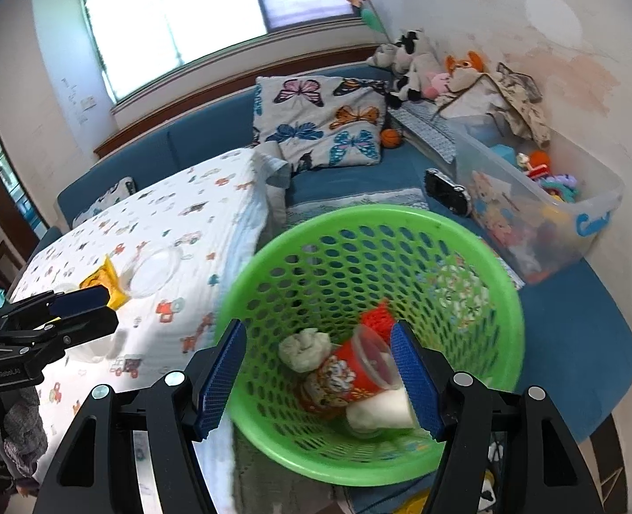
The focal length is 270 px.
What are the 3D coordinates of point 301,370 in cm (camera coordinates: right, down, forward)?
(-1.6, 12.5, 28.3)

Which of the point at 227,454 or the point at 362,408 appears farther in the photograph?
the point at 362,408

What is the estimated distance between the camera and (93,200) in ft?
4.061

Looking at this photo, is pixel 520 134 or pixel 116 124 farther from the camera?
pixel 116 124

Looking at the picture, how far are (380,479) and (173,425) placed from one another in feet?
0.470

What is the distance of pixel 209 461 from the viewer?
15.1 cm

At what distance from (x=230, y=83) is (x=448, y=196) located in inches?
52.00

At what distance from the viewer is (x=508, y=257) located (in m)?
0.523

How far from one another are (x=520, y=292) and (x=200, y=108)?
1479 mm

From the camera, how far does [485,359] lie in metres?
0.197

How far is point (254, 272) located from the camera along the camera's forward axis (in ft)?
0.905

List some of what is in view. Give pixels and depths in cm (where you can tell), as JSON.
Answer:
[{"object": "white cup", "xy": [380, 410], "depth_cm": 28.1}, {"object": "butterfly pillow", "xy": [325, 121], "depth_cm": 104.3}, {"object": "red cup", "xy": [352, 374], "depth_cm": 27.1}, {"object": "crumpled tissue", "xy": [305, 350], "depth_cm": 29.4}, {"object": "blue sofa", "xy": [573, 323]}, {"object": "green basket", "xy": [485, 288], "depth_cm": 21.9}]

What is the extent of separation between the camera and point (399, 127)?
1076mm

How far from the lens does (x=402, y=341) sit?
10.6 cm

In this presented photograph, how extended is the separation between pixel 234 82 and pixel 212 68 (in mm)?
469

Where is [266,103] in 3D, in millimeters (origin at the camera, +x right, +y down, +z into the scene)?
(-216, -663, 1043)

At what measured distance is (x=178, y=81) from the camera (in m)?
1.490

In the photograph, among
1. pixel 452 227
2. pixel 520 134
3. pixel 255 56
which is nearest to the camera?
pixel 452 227
